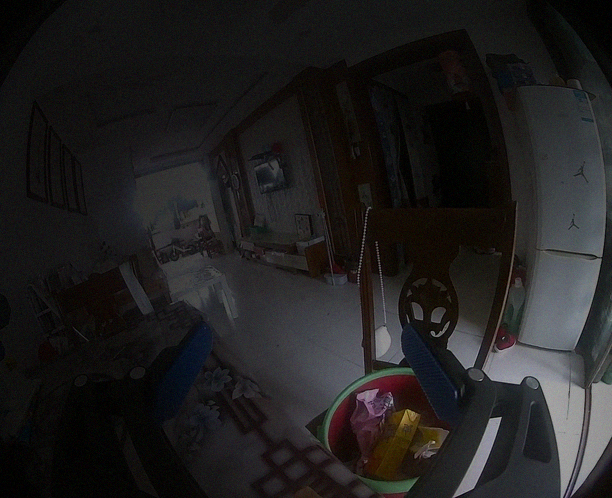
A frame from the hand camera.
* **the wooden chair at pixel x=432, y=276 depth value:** 0.49 m
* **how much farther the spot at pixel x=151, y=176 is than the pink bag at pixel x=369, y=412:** 3.80 m
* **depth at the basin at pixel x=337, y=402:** 0.35 m
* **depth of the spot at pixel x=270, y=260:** 3.36 m
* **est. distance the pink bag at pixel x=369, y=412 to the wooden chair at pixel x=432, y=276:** 0.33 m
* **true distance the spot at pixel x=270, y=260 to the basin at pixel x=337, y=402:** 3.07 m
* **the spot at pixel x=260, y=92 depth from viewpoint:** 2.54 m
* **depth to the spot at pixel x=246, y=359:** 1.52 m
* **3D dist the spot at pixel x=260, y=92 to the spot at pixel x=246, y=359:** 3.10 m
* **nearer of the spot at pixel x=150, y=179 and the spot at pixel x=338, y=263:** the spot at pixel x=338, y=263
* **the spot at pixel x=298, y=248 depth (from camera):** 2.86 m
